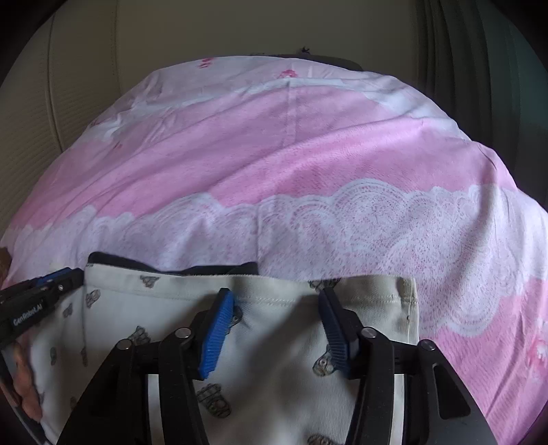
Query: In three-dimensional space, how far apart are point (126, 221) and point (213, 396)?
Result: 160mm
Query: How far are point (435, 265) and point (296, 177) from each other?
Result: 129mm
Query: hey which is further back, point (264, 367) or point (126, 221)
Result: point (126, 221)
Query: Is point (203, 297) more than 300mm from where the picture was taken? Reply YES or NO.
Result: NO
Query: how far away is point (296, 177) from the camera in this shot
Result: 171mm
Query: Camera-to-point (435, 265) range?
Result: 114mm
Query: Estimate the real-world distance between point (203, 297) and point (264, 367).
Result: 55mm
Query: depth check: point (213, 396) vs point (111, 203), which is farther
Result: point (111, 203)
